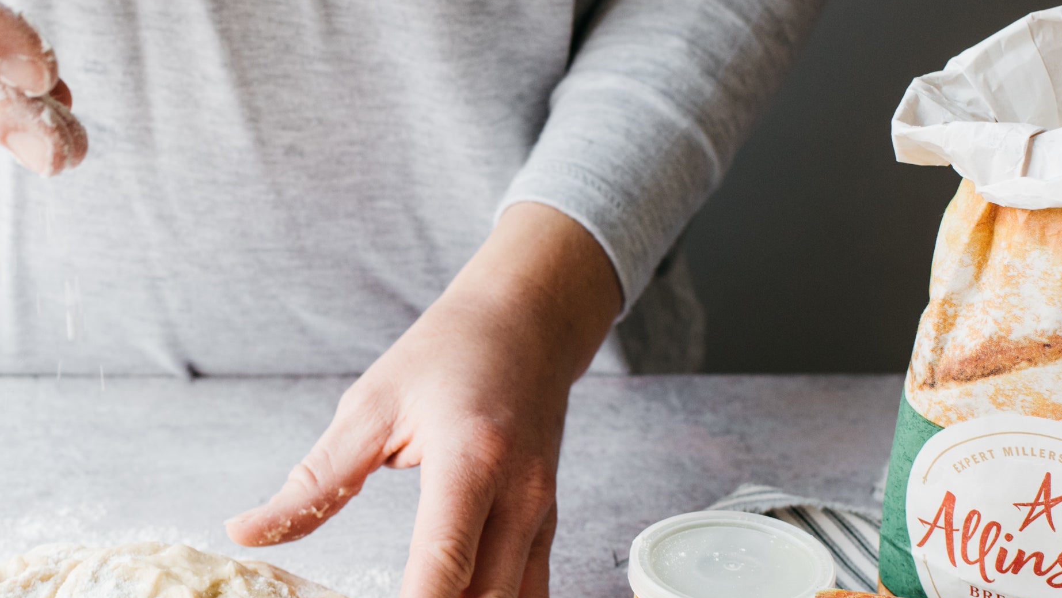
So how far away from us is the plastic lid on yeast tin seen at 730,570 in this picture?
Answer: Close to 57 cm.
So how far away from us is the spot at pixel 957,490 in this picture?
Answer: Close to 58 cm.
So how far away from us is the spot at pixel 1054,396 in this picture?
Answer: Close to 56 cm.
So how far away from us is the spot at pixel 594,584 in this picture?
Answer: Close to 76 cm.
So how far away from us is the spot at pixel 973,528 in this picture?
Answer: Close to 58 cm.
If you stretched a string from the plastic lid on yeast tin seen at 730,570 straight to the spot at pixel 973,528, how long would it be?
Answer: About 7 cm, straight-line.
